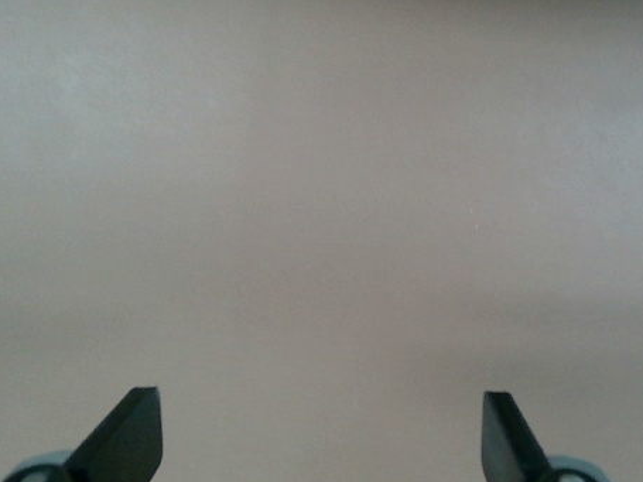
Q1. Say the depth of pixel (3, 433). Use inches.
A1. 24.9 in.

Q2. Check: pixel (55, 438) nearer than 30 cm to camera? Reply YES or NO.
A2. NO.

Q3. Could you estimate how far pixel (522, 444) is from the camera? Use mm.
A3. 119 mm.

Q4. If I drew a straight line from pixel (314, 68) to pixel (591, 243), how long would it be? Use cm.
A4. 35.9 cm.

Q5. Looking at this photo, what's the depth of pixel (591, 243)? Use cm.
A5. 58.7 cm.

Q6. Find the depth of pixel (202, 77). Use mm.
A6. 574 mm.

